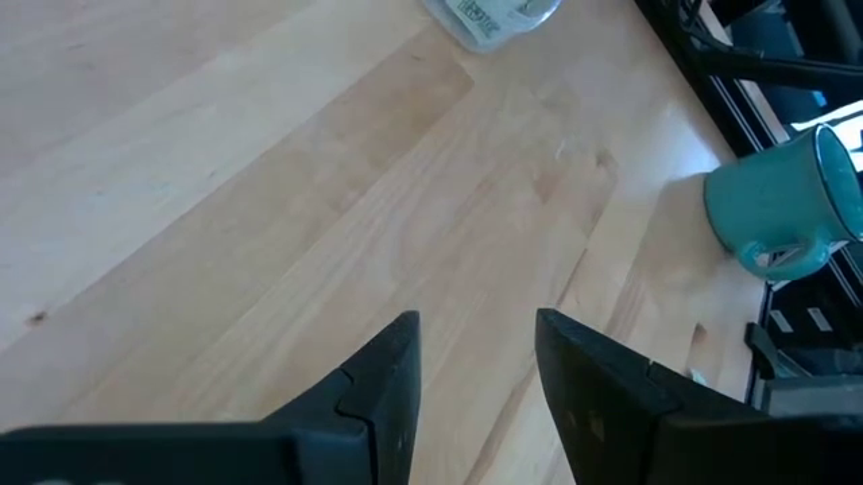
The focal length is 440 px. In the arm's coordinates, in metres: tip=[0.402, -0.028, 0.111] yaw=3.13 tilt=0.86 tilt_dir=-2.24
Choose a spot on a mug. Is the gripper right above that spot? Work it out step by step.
Mug: pixel (784, 197)
Going straight down, the gripper lands at: (315, 347)
Error right in the image ~ 0.379 m
Error up in the image ~ 0.137 m
Image right, in the arm's axes = (cos(yaw), sin(yaw)) = (cos(3.13), sin(3.13)) = (-1.000, 0.012)
Image up, in the arm's axes = (-sin(yaw), cos(yaw)) = (-0.012, -1.000)
Move = error right * image right + error up * image up = 0.379 * (-1.000, 0.012) + 0.137 * (-0.012, -1.000) = (-0.381, -0.132) m
Goal = tip + move = (0.402, -0.028) + (-0.381, -0.132) = (0.021, -0.160) m
Length of the move = sqrt((-0.381)**2 + (-0.132)**2) = 0.403 m
Lined up (within 0.02 m)? 0.403 >= 0.02, so no
